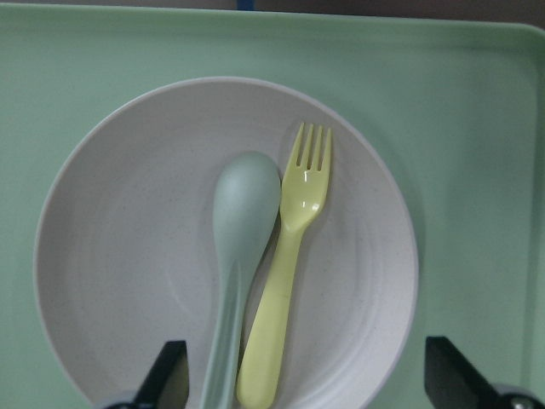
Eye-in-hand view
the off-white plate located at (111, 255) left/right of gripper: left
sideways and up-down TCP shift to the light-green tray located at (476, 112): 103 millimetres right; 104 millimetres up
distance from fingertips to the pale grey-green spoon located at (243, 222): 76 millimetres
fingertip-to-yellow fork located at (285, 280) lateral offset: 6 millimetres left
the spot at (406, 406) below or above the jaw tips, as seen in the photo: below
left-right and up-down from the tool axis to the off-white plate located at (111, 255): 108 millimetres left; 22 millimetres up
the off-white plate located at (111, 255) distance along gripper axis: 71 millimetres
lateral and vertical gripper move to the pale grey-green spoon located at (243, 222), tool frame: 29 millimetres left; 43 millimetres up
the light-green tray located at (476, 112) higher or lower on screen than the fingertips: higher
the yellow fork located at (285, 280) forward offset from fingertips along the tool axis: 57 millimetres
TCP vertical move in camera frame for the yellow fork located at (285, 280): up
